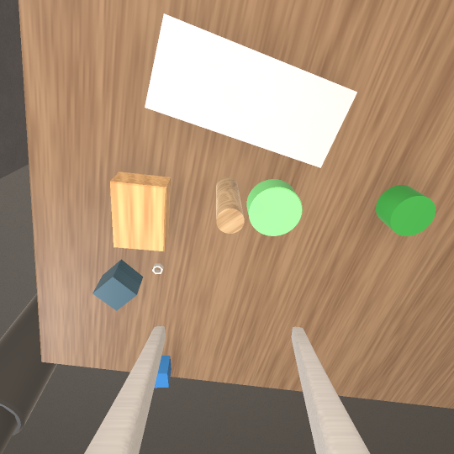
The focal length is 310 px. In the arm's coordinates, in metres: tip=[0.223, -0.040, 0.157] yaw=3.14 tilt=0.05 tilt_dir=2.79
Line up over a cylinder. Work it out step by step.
Cylinder: pixel (229, 206)
Spot straight below the gripper: (220, 178)
Error right in the picture: about 0.004 m
Error up in the picture: about 0.001 m
Picture right, in the arm's axes = (cos(yaw), sin(yaw)) = (cos(3.14), sin(3.14)) = (-1.000, 0.002)
Picture up, in the arm's axes = (-sin(yaw), cos(yaw)) = (-0.002, -1.000)
Move = error right * picture right + error up * picture up = 0.004 * (-1.000, 0.002) + 0.001 * (-0.002, -1.000) = (-0.004, -0.001) m
Goal = tip + move = (0.223, -0.040) + (-0.004, -0.001) = (0.219, -0.041) m
Length of the move = sqrt((-0.004)^2 + (-0.001)^2) = 0.004 m
Lined up before moving (within 0.02 m)? 0.004 < 0.02, so yes
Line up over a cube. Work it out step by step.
Cube: pixel (118, 285)
Spot straight below the gripper: (220, 178)
Error right in the picture: about -0.096 m
Error up in the picture: about -0.094 m
Picture right, in the arm's axes = (cos(yaw), sin(yaw)) = (cos(3.14), sin(3.14)) = (-1.000, 0.002)
Picture up, in the arm's axes = (-sin(yaw), cos(yaw)) = (-0.002, -1.000)
Move = error right * picture right + error up * picture up = -0.096 * (-1.000, 0.002) + (-0.094) * (-0.002, -1.000) = (0.096, 0.094) m
Goal = tip + move = (0.223, -0.040) + (0.096, 0.094) = (0.319, 0.054) m
Length of the move = sqrt(0.096^2 + 0.094^2) = 0.134 m
Lined up before moving (within 0.02 m)? 0.134 >= 0.02, so no
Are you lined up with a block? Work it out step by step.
Block: pixel (140, 211)
Spot straight below the gripper: (220, 178)
Error right in the picture: about -0.067 m
Error up in the picture: about -0.019 m
Picture right, in the arm's axes = (cos(yaw), sin(yaw)) = (cos(3.14), sin(3.14)) = (-1.000, 0.002)
Picture up, in the arm's axes = (-sin(yaw), cos(yaw)) = (-0.002, -1.000)
Move = error right * picture right + error up * picture up = -0.067 * (-1.000, 0.002) + (-0.019) * (-0.002, -1.000) = (0.067, 0.019) m
Goal = tip + move = (0.223, -0.040) + (0.067, 0.019) = (0.290, -0.021) m
Length of the move = sqrt(0.067^2 + 0.019^2) = 0.070 m
Lined up (within 0.02 m)? 0.070 >= 0.02, so no
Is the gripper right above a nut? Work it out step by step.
Nut: pixel (157, 271)
Spot straight below the gripper: (220, 178)
Error right in the picture: about -0.066 m
Error up in the picture: about -0.097 m
Picture right, in the arm's axes = (cos(yaw), sin(yaw)) = (cos(3.14), sin(3.14)) = (-1.000, 0.002)
Picture up, in the arm's axes = (-sin(yaw), cos(yaw)) = (-0.002, -1.000)
Move = error right * picture right + error up * picture up = -0.066 * (-1.000, 0.002) + (-0.097) * (-0.002, -1.000) = (0.066, 0.097) m
Goal = tip + move = (0.223, -0.040) + (0.066, 0.097) = (0.289, 0.057) m
Length of the move = sqrt(0.066^2 + 0.097^2) = 0.117 m
Lined up (within 0.02 m)? 0.117 >= 0.02, so no
